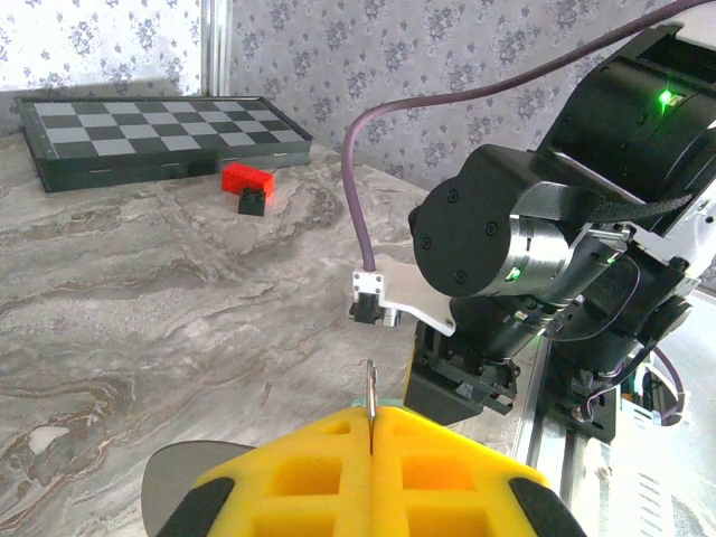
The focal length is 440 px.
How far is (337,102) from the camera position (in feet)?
2.650

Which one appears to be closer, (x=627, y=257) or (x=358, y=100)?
(x=627, y=257)

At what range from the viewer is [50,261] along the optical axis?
16.23 inches

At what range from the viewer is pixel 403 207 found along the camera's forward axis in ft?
2.140

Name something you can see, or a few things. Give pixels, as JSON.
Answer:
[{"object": "keyring", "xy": [369, 405]}]

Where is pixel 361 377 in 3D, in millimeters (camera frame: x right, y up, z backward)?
(-1, -96, -388)

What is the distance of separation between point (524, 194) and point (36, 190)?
21.11 inches

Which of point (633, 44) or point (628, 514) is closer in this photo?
point (633, 44)

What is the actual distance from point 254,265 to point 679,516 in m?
0.440

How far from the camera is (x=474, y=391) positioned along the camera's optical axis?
28.0 cm

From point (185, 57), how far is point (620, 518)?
92.9cm

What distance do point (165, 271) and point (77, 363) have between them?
0.410ft

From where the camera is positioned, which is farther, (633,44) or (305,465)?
(633,44)

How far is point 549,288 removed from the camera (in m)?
0.245

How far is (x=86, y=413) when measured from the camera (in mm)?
307

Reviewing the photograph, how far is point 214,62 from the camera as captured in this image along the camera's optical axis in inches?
33.70

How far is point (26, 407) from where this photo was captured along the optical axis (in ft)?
0.987

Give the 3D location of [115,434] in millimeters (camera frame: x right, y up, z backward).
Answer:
(-171, -114, -300)
